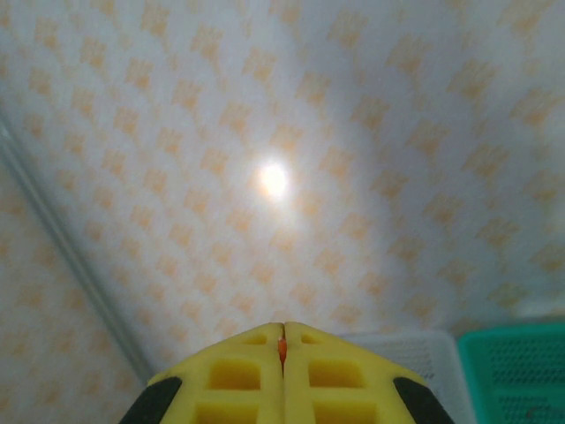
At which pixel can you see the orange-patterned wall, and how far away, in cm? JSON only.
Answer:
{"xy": [397, 132], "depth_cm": 53.3}

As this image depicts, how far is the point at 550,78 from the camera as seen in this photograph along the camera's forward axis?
454 millimetres

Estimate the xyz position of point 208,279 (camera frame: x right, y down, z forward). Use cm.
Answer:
(-16.8, 15.3, 75.1)

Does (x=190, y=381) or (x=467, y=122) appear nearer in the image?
(x=190, y=381)

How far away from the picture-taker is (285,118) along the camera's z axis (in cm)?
57.0

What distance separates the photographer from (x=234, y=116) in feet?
1.94

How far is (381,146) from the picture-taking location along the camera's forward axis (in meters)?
0.55

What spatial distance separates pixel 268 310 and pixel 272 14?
557 mm

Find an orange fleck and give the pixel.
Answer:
(282, 351)

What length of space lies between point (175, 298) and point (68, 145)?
399 millimetres

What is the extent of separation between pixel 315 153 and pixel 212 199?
22.4cm

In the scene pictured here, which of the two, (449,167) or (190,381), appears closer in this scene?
(190,381)

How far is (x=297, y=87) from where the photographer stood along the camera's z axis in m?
0.55

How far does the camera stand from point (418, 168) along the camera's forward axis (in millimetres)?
546

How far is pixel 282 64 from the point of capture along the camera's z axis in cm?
53.7

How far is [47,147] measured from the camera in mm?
720

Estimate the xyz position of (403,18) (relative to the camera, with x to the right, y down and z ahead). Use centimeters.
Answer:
(16.2, -26.2, 47.1)

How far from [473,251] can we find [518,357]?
0.20 m
